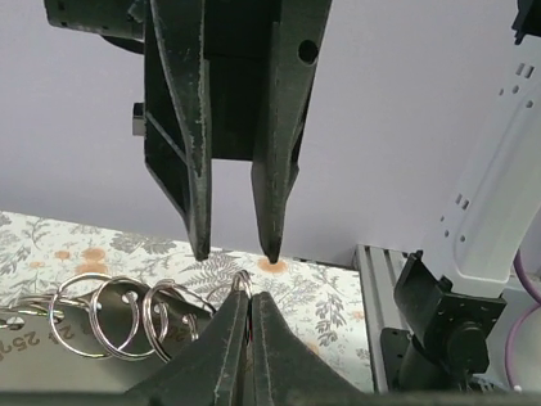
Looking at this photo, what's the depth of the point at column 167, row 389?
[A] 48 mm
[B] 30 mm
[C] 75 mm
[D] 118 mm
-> C
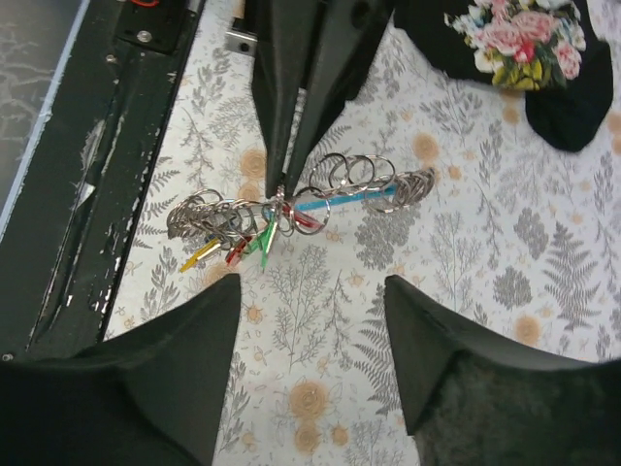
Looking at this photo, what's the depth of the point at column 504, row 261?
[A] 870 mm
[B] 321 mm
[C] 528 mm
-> C
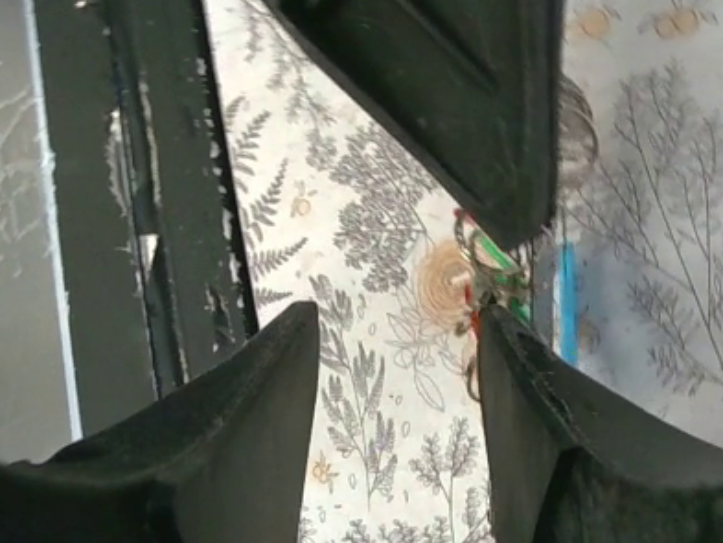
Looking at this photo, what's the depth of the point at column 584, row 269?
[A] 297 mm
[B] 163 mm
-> A
